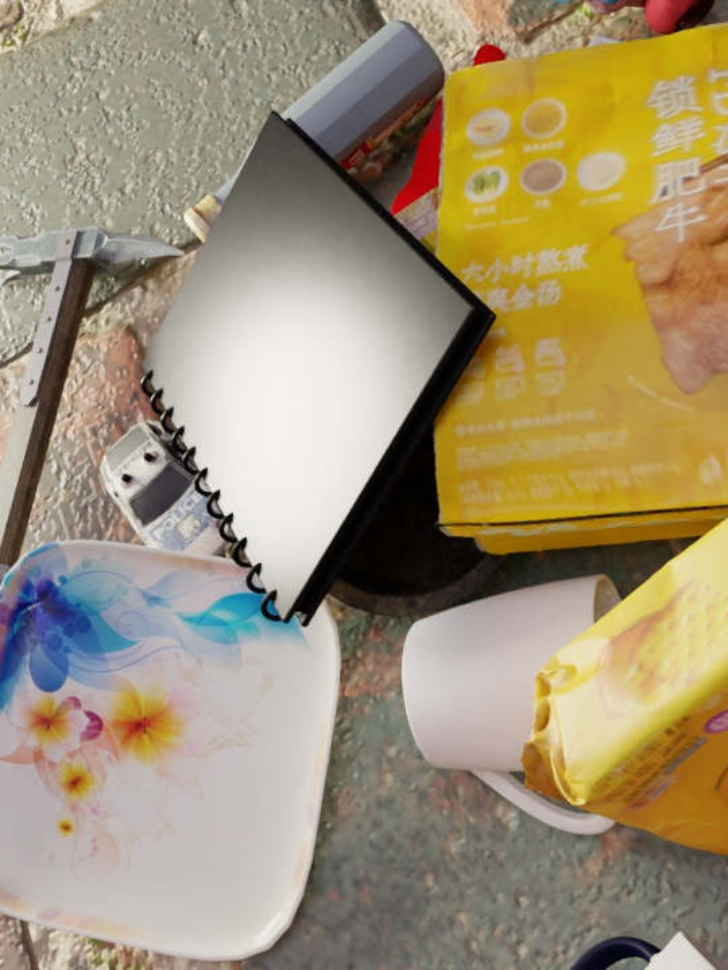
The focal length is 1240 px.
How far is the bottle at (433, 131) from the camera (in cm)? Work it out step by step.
Endpoints: (489, 44), (399, 212)
Physical span ≈ 10.6 cm
Span in pixels = √((489 − 399)² + (212 − 44)²) = 191 px
Depth = focal length × physical span ÷ span in pixels = 1240 × 10.6 ÷ 191 = 68.8 cm
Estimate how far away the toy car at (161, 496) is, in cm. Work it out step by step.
Endpoints: (135, 423), (218, 555)
Physical span ≈ 8.2 cm
Span in pixels = √((218 − 135)² + (555 − 423)²) = 156 px
Depth = focal length × physical span ÷ span in pixels = 1240 × 8.2 ÷ 156 = 65.2 cm
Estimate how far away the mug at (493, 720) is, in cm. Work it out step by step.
Endpoints: (581, 576), (581, 835)
Physical span ≈ 11.4 cm
Span in pixels = 835 − 576 = 259 px
Depth = focal length × physical span ÷ span in pixels = 1240 × 11.4 ÷ 259 = 54.6 cm
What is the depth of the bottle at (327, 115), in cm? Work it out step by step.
Endpoints: (201, 241), (429, 46)
Physical span ≈ 16.9 cm
Span in pixels = √((429 − 201)² + (241 − 46)²) = 300 px
Depth = focal length × physical span ÷ span in pixels = 1240 × 16.9 ÷ 300 = 69.9 cm
